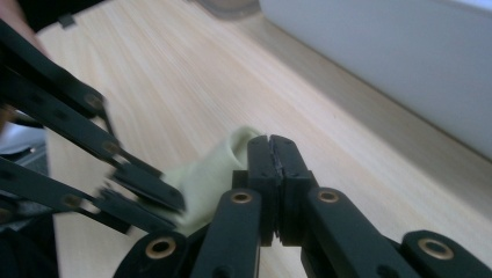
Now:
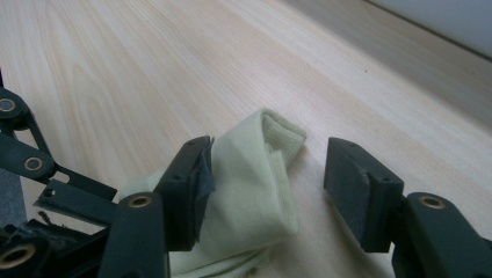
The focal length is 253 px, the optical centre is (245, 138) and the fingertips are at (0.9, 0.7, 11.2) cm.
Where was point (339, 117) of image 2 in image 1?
[312, 147]
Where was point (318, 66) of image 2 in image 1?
[300, 110]
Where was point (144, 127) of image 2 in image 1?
[159, 142]
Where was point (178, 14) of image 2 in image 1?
[196, 60]
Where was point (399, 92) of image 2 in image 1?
[357, 133]
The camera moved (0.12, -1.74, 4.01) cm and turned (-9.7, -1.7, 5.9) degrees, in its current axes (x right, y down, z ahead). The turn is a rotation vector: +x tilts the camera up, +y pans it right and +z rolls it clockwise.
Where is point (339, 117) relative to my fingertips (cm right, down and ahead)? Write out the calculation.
Same point in image 1: (312, 147)
Lens distortion: small
Corrected for the turn = (312, 147) rotated by (9.7, 1.7, -5.9) degrees = (319, 96)
Shift in y = 96 - 117 = -21 px
Pixels from centre = 96 - 138 = -42 px
Depth = (focal length * move down - pixels from centre * move ahead) / shift = (253 * (-1.74) - (-42) * 4.01) / (-21) = (-440.22 - (-168.42)) / (-21) = -271.8 / (-21) = 12.9 cm
Right of the camera = (x - centre x) * depth / focal length = (339 - 245) * 12.9 / 253 = 4.8 cm
Down from the camera = (y - centre y) * depth / focal length = (117 - 138) * 12.9 / 253 = -1.1 cm
From the fingertips = (right, down, depth) - fingertips = (4.8, -1.1, 12.9) - (0.9, 0.7, 11.2) = (3.9, -1.8, 1.7) cm
Between the fingers? no
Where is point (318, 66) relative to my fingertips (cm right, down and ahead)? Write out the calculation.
Same point in image 1: (300, 110)
Lens distortion: small
Corrected for the turn = (300, 110) rotated by (9.7, 1.7, -5.9) degrees = (304, 59)
Shift in x = 304 - 318 = -14 px
Pixels from centre = 304 - 245 = 59 px
Depth = (focal length * move right - pixels from centre * move ahead) / shift = (253 * 0.12 - 59 * 4.01) / (-14) = (30.36 - 236.59) / (-14) = -206.23 / (-14) = 14.7 cm
Right of the camera = (x - centre x) * depth / focal length = (318 - 245) * 14.7 / 253 = 4.2 cm
Down from the camera = (y - centre y) * depth / focal length = (66 - 138) * 14.7 / 253 = -4.2 cm
From the fingertips = (right, down, depth) - fingertips = (4.2, -4.2, 14.7) - (0.9, 0.7, 11.2) = (3.3, -4.9, 3.5) cm
Between the fingers? no
